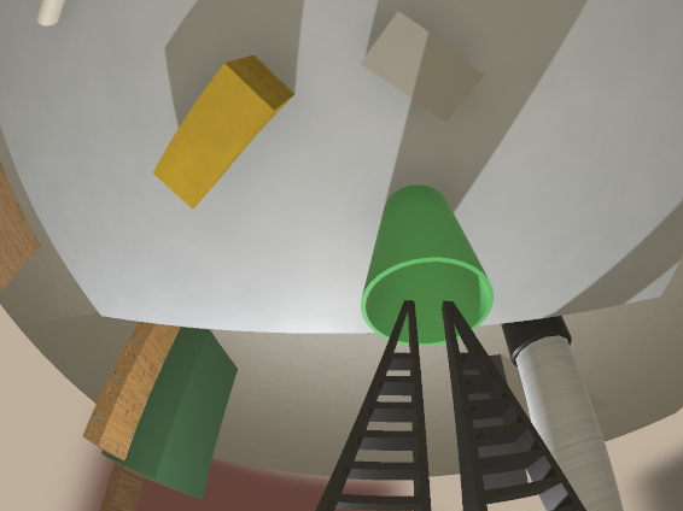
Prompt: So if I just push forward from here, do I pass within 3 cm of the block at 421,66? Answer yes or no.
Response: No.

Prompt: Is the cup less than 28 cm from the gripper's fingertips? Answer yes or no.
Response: Yes.

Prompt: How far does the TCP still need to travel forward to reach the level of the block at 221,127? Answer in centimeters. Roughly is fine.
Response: 11 cm.

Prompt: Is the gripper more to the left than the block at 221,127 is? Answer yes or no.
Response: No.

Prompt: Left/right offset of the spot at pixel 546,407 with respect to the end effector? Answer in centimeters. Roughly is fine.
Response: Right: 16 cm.

